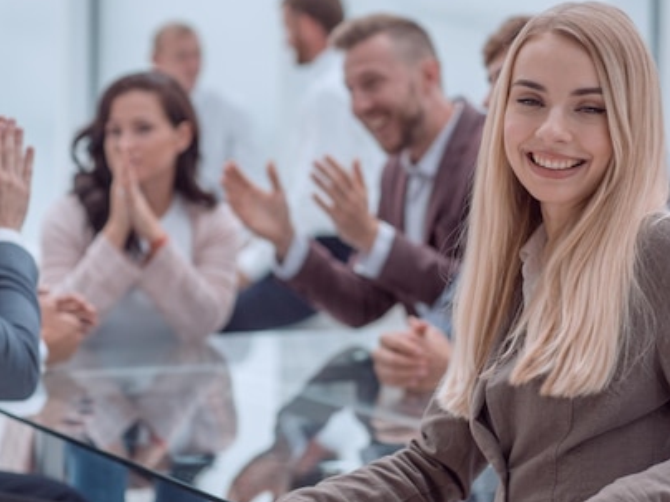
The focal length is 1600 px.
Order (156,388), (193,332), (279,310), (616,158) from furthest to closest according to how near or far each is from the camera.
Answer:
(279,310) > (193,332) > (156,388) > (616,158)

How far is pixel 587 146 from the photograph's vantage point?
1760 mm

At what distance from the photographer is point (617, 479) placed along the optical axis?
1.64 meters

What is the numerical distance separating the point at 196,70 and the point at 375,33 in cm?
335

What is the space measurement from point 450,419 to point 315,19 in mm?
4729

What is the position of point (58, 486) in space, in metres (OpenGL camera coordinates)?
(-0.53, -0.45, -3.09)

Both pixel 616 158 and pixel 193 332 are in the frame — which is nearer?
pixel 616 158

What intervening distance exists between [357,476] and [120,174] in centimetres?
224

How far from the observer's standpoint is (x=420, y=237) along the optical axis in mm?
4027

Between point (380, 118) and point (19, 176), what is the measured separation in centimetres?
179

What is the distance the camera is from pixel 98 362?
3.81 metres

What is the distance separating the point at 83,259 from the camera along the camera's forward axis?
3.93 m

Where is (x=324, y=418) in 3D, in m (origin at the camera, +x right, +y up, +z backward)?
(-0.02, -0.31, -3.00)

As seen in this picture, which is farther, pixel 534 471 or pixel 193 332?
pixel 193 332

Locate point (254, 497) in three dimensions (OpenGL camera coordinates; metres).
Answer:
(-0.11, -0.35, -2.26)

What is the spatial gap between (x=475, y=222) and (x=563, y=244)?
0.17 meters

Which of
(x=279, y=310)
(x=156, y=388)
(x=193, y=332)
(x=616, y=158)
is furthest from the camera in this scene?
(x=279, y=310)

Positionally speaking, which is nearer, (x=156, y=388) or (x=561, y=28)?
(x=561, y=28)

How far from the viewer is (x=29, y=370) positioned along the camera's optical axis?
2286 millimetres

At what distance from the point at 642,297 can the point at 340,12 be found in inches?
195

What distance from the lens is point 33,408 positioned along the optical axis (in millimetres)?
3097

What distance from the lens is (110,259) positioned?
153 inches

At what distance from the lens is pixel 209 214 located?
13.8 feet
